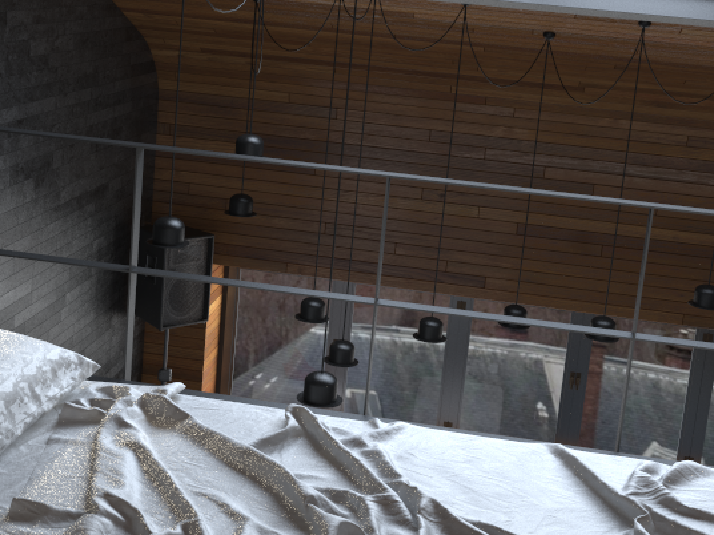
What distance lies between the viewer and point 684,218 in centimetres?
863

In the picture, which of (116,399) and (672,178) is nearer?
(116,399)

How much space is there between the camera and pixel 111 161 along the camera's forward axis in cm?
812

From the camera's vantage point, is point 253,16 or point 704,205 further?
point 704,205

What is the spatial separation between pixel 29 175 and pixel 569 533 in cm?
517

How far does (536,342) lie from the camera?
9500mm

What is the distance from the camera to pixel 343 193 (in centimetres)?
896

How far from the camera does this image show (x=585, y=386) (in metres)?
9.52

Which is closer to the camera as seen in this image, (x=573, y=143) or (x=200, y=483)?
(x=200, y=483)

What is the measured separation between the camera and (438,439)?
2.63 m

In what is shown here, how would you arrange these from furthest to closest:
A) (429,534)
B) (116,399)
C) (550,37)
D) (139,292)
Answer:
(139,292), (550,37), (116,399), (429,534)

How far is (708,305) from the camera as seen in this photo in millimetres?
7172

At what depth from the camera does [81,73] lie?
7349 millimetres

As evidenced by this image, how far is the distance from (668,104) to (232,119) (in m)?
3.20

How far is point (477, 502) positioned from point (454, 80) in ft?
20.5

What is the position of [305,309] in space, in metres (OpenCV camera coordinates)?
(-0.31, 0.25, 7.13)

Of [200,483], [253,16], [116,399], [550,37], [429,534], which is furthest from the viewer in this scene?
[253,16]

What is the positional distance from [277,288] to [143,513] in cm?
231

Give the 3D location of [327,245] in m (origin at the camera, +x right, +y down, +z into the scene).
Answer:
(-0.23, -0.17, 9.08)

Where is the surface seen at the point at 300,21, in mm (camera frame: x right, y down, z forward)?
(-368, -1600, 7602)

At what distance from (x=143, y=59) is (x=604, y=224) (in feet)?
11.8

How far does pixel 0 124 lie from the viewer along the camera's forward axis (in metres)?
6.29

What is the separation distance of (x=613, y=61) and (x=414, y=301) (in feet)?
9.32
